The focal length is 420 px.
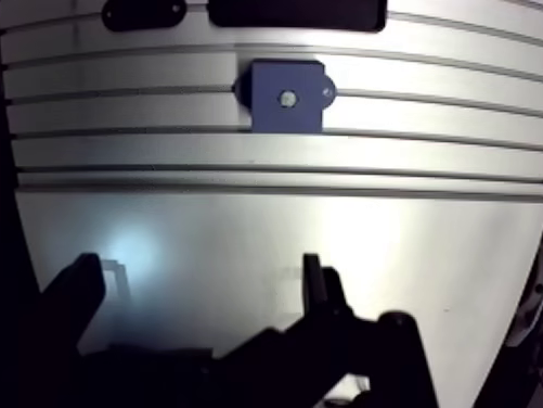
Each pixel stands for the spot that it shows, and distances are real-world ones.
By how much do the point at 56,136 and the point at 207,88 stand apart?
8.60 inches

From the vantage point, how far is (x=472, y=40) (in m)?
0.447

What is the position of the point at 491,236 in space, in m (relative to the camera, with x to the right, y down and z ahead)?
(0.321, 0.045, 0.545)

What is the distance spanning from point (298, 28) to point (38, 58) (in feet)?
1.100

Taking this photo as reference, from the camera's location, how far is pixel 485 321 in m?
0.612

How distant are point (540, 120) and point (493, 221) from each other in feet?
0.531

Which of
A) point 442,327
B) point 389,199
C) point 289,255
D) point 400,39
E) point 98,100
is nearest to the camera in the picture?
point 400,39

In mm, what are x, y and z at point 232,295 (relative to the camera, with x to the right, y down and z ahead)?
(-56, 131, 586)

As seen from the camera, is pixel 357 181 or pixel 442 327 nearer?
pixel 357 181

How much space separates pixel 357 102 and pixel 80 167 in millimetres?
371

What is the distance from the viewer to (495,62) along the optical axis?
0.456 metres

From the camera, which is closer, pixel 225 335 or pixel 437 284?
pixel 437 284

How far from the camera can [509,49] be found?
1.471 ft

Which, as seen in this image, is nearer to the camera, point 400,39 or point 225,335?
point 400,39

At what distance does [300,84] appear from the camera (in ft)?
1.343

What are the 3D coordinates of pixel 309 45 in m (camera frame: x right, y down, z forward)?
(0.044, -0.185, 0.457)

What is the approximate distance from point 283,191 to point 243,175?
55 mm

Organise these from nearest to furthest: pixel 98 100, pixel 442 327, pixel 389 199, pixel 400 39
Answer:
pixel 400 39
pixel 98 100
pixel 389 199
pixel 442 327

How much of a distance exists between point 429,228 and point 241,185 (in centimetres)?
26.2

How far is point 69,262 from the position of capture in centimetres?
56.5

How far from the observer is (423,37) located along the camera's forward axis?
0.449m

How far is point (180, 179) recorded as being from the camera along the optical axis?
52.8cm

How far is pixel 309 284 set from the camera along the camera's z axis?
13.9 cm
